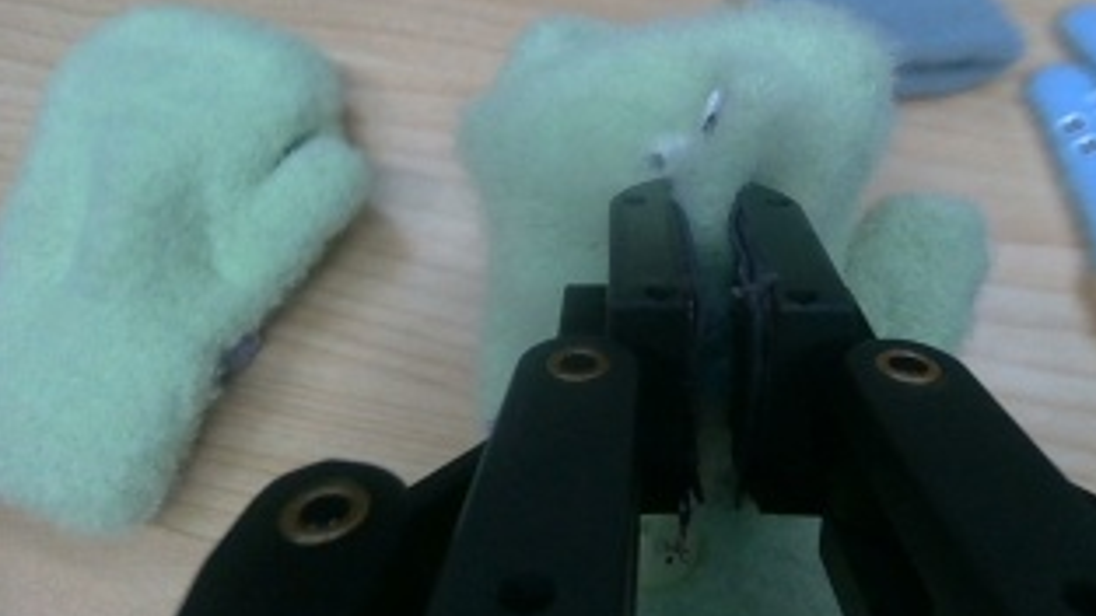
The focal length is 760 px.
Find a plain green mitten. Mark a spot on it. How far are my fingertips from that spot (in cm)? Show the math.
Where the fingertips would meet: at (682, 257), depth ≈ 11.2 cm
Plain green mitten: at (194, 180), depth ≈ 15.8 cm
Ahead = object depth - fingertip depth = 15.8 - 11.2 = 4.6 cm
Right of the fingertips ≈ -9.8 cm
Down from the fingertips ≈ -1.3 cm
Distance = sqrt(ahead^2 + right^2 + down^2) = sqrt(4.6^2 + (-9.8)^2 + (-1.3)^2) = 10.9 cm
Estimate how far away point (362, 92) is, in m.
0.201
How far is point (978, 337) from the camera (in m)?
0.172
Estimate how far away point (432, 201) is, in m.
0.186
